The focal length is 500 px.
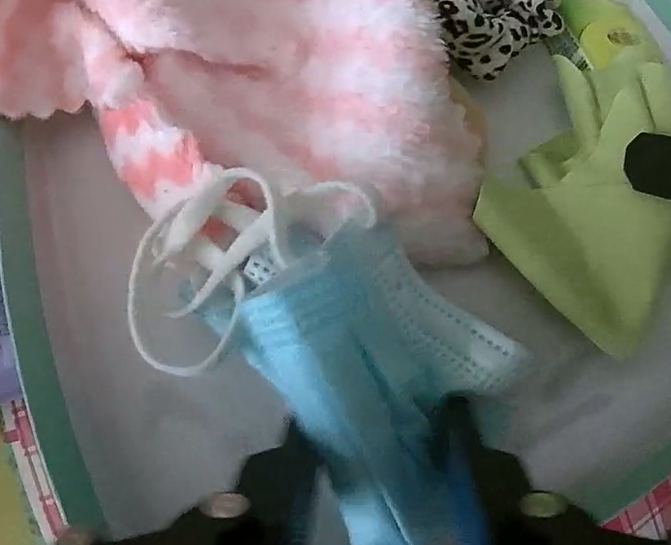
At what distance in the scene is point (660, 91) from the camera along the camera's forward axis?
129 mm

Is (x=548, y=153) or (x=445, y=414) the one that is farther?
(x=548, y=153)

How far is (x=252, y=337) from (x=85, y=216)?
77 mm

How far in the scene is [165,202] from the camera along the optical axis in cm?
11.8

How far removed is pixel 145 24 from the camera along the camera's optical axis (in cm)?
10.8

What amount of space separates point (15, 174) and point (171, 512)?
0.102 metres

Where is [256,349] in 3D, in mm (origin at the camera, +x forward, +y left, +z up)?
(104, 17, -16)

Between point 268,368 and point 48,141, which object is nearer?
point 268,368

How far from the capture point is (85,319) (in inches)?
5.15

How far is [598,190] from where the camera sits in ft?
0.470

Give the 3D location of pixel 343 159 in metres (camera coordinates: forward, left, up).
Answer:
(0.120, -0.002, 0.028)

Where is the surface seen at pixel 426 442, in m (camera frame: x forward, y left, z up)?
(0.107, -0.020, -0.038)

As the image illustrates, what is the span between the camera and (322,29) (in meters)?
0.119

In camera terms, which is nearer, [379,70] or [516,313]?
[379,70]

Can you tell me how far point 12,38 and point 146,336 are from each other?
0.091 meters

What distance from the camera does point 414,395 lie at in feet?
0.360

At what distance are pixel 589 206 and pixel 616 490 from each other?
0.293ft

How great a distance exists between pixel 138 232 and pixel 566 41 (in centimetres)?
17.6

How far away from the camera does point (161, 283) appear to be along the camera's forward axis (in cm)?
13.6

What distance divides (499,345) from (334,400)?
4.7 centimetres

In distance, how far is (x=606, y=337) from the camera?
13.0 centimetres

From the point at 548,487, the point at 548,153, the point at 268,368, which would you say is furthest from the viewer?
the point at 548,153

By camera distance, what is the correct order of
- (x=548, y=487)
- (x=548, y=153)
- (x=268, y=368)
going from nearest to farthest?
(x=268, y=368) < (x=548, y=487) < (x=548, y=153)
